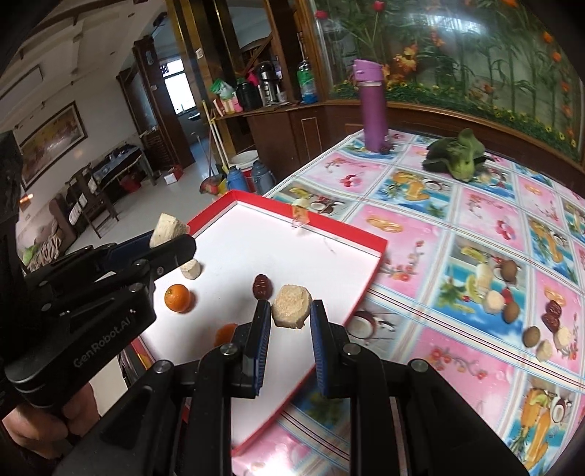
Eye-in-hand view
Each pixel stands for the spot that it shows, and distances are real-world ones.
Operator: How far is point (459, 350) located from point (357, 273)? Answer in a sentence.
Robot: The straight-line distance between point (459, 350) and point (357, 273) is 13.5 cm.
Operator: I'd like to know the distance between point (400, 164) and point (208, 406). Answer in a sentence.
Robot: Between point (400, 164) and point (208, 406), the distance is 47.3 cm.
Operator: Find the distance between point (214, 210) and the camera. Answer in a sentence.
Robot: The photo places point (214, 210) at a depth of 33.2 cm.
Operator: Distance to point (186, 192) exceeds distance to point (208, 406) by how much? Answer in a sentence.
Robot: Compared with point (208, 406), point (186, 192) is farther from the lens by 231.7 cm.
Operator: How far is point (459, 350) from where the picture was taken? Answer in a sentence.
Robot: The distance from the camera to point (459, 350) is 14.3 cm.
Operator: How far away does point (400, 164) sit from the point where this was shot? Answer in a sentence.
Robot: From the lens, point (400, 164) is about 39.3 cm away.
